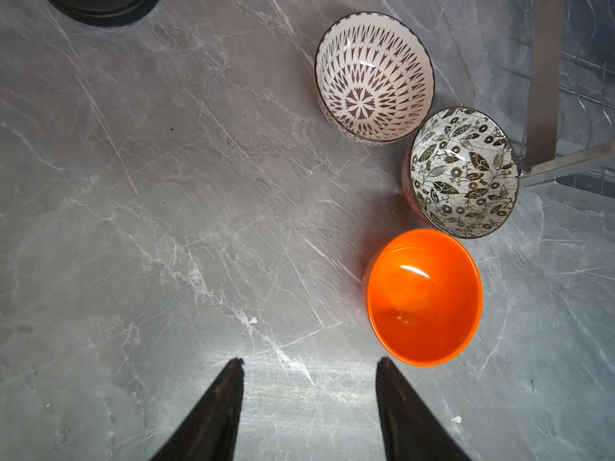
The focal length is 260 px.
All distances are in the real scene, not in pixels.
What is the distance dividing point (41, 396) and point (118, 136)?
0.22m

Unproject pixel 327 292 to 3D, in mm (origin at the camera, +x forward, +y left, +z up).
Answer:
(269, -21, -60)

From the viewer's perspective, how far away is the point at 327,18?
0.28 m

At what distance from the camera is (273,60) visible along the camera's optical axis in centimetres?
27.2

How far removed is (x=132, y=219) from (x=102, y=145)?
0.07 meters

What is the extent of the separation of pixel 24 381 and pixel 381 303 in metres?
0.32

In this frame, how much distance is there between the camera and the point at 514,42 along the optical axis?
0.33 meters

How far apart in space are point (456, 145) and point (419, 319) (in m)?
0.18

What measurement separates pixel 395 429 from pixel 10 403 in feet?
1.05

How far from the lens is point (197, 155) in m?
0.26

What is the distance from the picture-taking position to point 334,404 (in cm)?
26.4

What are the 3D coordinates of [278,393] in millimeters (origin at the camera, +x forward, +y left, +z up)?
(256, 28, -150)

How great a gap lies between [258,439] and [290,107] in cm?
31.1

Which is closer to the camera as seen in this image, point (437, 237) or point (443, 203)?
point (437, 237)

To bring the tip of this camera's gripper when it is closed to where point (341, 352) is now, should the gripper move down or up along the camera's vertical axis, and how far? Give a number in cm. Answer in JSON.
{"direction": "down", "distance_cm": 6.8}

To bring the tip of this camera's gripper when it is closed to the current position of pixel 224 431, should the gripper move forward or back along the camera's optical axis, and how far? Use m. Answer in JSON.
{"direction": "back", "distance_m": 0.017}

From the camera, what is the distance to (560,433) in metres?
0.30

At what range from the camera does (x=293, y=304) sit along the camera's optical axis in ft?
0.86

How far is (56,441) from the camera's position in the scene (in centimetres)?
22.6

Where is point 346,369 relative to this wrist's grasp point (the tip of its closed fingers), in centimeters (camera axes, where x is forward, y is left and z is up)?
(17.2, -3.8, -8.5)

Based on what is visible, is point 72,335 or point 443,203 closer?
point 72,335

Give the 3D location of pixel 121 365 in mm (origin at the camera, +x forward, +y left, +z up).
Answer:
(236, 167, -113)

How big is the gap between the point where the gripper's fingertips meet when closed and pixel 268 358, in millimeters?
179

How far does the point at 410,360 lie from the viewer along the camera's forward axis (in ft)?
0.72

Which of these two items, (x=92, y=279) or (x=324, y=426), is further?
(x=324, y=426)
